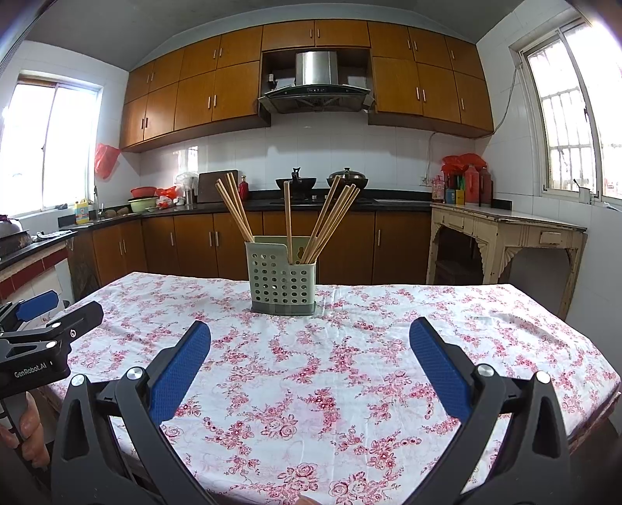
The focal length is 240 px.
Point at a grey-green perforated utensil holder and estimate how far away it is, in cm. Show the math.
Location: (282, 288)
Edge pixels: (280, 236), (280, 315)
Span in the image = 315 - 236 = 79 px
Physical span ≈ 15.5 cm
Distance from the camera = focal length * physical span / span in the image = 240 * 15.5 / 79 = 47.1 cm
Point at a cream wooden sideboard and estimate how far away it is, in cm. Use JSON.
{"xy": [502, 232], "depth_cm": 71.0}
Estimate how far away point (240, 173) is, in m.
2.09
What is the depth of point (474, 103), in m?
1.39
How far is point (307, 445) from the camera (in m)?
0.18
